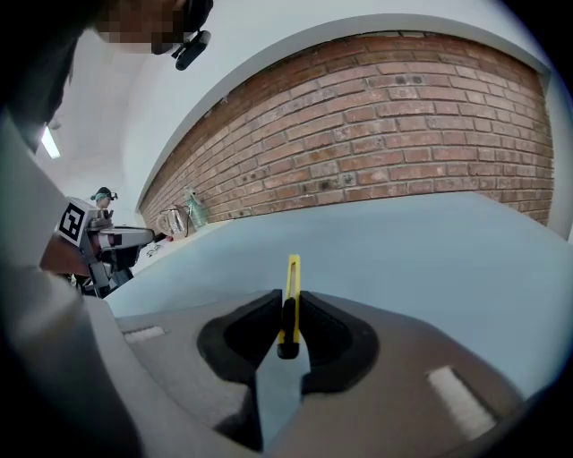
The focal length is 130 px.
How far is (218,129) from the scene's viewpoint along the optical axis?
2.009 feet

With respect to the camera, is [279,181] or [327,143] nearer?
[327,143]

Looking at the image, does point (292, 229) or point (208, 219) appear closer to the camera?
point (292, 229)

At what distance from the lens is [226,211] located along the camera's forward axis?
82.4 cm

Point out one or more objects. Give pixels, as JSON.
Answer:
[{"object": "brick wall", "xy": [403, 134]}]

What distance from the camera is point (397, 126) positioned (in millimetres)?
330

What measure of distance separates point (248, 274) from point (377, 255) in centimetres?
22.7

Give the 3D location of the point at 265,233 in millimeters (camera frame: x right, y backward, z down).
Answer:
(-72, -424, 20)

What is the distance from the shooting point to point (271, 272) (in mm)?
231

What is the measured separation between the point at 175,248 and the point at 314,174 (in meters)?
0.71

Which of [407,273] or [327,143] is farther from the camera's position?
[327,143]

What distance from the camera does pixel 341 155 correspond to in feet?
1.49

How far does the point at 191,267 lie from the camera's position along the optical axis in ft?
1.09

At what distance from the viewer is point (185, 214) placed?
716 mm

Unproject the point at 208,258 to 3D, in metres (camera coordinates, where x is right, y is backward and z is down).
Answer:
(-0.235, -0.360, 0.089)

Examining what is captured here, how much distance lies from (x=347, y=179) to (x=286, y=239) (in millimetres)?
343

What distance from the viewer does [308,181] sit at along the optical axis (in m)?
0.55

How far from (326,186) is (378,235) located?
0.34 meters
